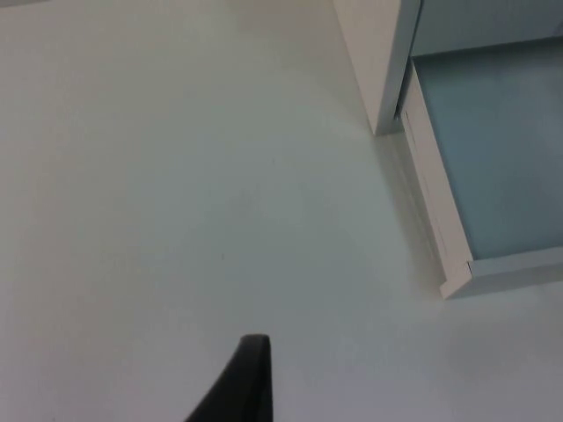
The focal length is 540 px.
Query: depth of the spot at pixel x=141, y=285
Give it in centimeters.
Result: 45.7 cm
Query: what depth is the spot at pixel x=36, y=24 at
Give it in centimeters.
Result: 61.0 cm
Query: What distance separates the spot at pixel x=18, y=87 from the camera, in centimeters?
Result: 56.7 cm
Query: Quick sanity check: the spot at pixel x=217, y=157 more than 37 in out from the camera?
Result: no
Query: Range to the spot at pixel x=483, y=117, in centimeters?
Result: 45.4 cm
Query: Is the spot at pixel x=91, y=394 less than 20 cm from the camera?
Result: no
